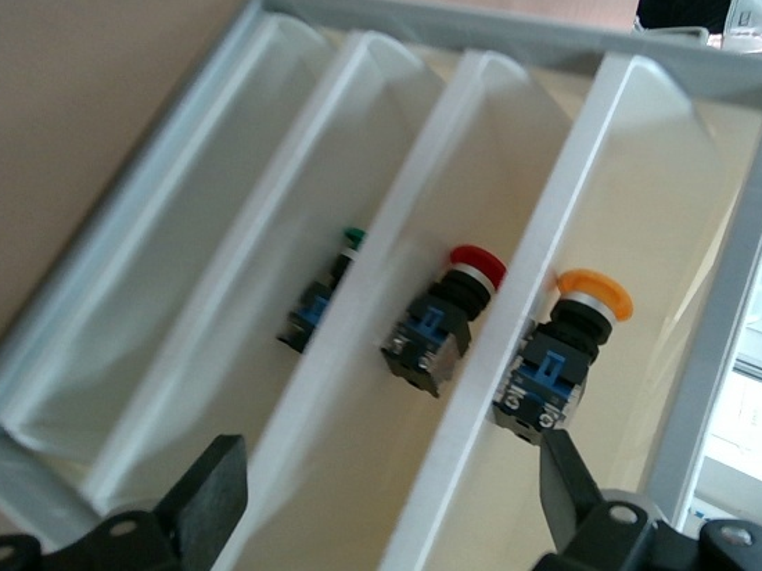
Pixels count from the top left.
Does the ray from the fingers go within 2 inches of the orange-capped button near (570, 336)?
No
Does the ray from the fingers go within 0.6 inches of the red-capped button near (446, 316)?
No
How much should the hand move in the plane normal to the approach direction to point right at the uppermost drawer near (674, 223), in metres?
To center the uppermost drawer near (674, 223) on the tool axis, the gripper moves 0.128 metres to the right and 0.064 metres up.
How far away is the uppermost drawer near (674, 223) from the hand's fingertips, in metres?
0.175 metres, roughly.
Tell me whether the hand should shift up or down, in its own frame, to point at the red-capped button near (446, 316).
To aim directly at the red-capped button near (446, 316), the end effector must shift, in its own frame, up.
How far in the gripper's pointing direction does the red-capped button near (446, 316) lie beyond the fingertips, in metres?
It's 0.069 metres.
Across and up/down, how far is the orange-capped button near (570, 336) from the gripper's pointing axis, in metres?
Go 0.065 metres to the right and 0.022 metres up.
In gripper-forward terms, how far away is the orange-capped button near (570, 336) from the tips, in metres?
About 0.049 metres along the axis.
